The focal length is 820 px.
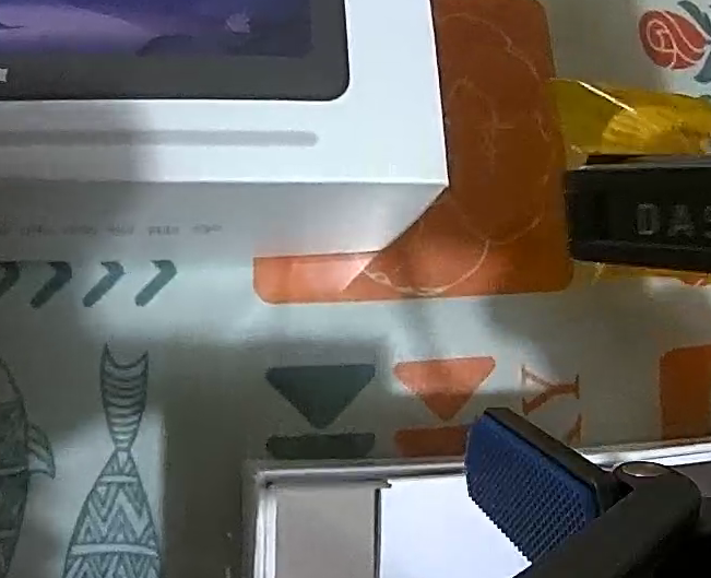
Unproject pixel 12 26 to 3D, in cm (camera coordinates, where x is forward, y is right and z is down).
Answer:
(16.3, -7.5, -5.8)

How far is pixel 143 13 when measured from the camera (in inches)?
6.64

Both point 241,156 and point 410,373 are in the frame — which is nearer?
point 241,156

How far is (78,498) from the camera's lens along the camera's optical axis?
0.22 metres

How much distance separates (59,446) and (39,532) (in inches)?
1.03

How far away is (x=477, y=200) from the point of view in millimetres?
254

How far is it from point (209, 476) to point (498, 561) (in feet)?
0.29

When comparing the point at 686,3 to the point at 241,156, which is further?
the point at 686,3

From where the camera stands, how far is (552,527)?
11.7 cm

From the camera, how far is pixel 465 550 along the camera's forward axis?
225mm

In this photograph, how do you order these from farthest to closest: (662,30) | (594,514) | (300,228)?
1. (662,30)
2. (300,228)
3. (594,514)

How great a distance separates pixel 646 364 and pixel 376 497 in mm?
101

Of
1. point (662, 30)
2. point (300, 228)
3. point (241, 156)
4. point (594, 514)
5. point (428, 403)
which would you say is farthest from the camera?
point (662, 30)

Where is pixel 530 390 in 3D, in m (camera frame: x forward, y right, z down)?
(0.248, 0.054, 0.031)

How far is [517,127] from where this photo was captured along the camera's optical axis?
0.26m

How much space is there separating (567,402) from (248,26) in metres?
0.15

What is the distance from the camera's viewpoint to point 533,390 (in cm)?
24.8

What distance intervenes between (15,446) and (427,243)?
0.445ft

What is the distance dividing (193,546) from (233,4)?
14.6 cm

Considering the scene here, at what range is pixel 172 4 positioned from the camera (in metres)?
0.17

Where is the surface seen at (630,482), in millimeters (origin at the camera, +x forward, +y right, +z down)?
(105, 38, 26)

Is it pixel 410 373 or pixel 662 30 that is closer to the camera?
pixel 410 373

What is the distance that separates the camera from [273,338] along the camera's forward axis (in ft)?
0.77
